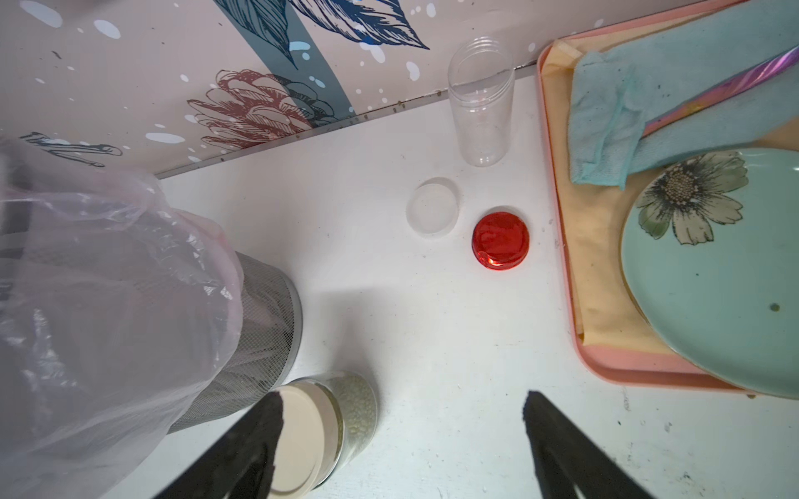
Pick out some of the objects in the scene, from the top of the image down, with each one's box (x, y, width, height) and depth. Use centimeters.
1. light blue cloth: [568, 0, 231, 189]; 30.1 cm
2. pink tray: [537, 0, 210, 393]; 26.3 cm
3. yellow cloth: [541, 15, 258, 338]; 29.5 cm
4. clear plastic cup: [448, 37, 66, 129]; 26.7 cm
5. red bottle cap: [472, 212, 58, 58]; 32.1 cm
6. mesh trash bin: [170, 252, 132, 180]; 32.2 cm

